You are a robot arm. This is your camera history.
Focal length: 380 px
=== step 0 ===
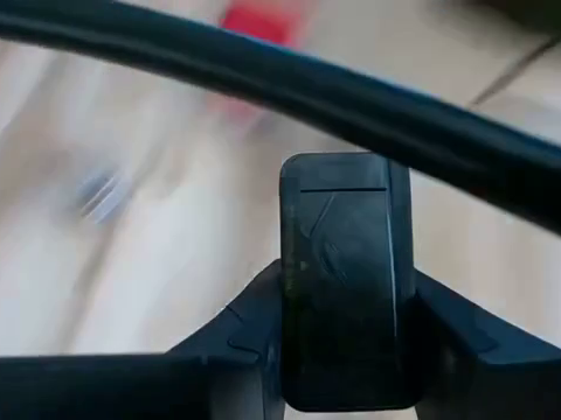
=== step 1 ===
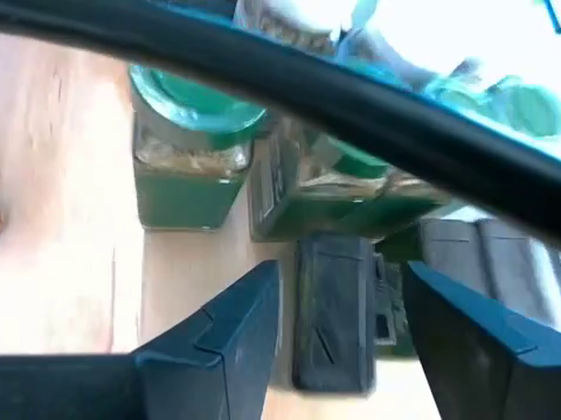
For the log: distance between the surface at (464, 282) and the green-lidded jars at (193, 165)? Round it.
5 inches
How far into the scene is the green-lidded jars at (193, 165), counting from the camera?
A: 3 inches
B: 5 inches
B: 5 inches
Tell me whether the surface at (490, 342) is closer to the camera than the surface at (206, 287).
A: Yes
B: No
A: Yes
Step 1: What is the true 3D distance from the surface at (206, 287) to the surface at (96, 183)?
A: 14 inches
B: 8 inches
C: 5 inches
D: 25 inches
B: 8 inches
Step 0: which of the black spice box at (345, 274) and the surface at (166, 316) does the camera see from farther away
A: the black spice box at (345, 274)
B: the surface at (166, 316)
B: the surface at (166, 316)
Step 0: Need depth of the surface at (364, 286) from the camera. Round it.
3 inches
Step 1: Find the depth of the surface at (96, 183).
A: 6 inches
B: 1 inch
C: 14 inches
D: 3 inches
C: 14 inches
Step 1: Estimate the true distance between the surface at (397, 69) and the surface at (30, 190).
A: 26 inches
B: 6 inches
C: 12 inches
C: 12 inches
